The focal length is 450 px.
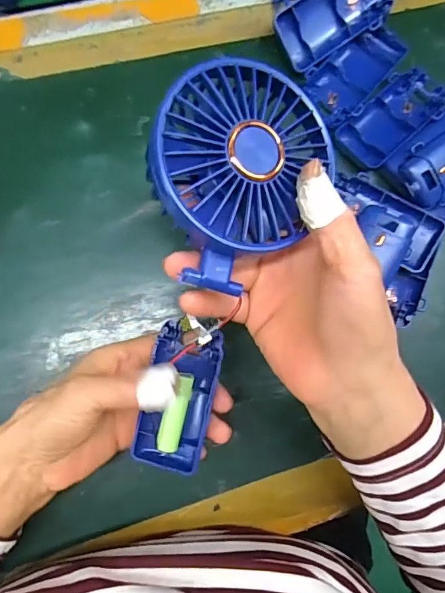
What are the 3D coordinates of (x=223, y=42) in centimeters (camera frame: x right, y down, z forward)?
(0.1, -20.0, 36.3)

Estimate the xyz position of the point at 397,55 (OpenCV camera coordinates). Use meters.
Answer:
(0.140, -0.193, 0.365)

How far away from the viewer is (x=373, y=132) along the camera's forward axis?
0.36 m

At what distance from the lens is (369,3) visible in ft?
1.19

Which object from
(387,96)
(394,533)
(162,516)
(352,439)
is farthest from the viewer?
(387,96)

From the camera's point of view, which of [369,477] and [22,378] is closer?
[369,477]

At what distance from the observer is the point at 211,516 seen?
32.8 centimetres

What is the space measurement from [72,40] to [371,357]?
32.2cm

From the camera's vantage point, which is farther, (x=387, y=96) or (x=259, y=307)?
(x=387, y=96)

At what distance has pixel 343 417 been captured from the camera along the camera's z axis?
0.22 metres

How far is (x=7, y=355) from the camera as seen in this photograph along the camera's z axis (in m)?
0.33

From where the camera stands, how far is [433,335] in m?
0.35

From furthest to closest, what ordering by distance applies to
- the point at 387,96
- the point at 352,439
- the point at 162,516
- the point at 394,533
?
the point at 387,96 → the point at 162,516 → the point at 394,533 → the point at 352,439

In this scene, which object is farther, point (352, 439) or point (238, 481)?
point (238, 481)

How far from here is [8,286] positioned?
13.10 inches

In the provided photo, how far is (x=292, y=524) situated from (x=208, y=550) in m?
0.09

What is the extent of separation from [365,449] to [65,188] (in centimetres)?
26.9

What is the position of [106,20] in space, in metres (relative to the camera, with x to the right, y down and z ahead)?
(-0.088, -0.212, 0.355)

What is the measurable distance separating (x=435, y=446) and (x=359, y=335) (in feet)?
0.27

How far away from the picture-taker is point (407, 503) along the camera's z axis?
0.794 feet

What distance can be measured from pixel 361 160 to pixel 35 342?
28.3cm

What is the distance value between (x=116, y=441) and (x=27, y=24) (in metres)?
0.31

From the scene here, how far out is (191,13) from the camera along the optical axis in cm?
36.2
